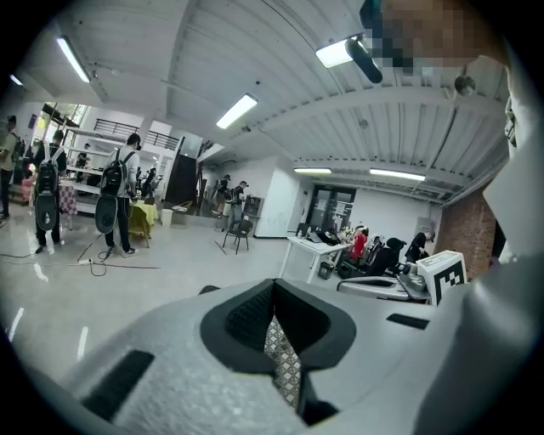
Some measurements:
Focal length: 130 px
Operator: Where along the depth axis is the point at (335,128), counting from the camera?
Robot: ~203.7 centimetres.
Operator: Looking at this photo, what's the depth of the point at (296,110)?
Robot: ~181.0 centimetres.
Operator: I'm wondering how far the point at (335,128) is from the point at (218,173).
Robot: ~545.5 centimetres.
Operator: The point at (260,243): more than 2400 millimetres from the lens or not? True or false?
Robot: True.
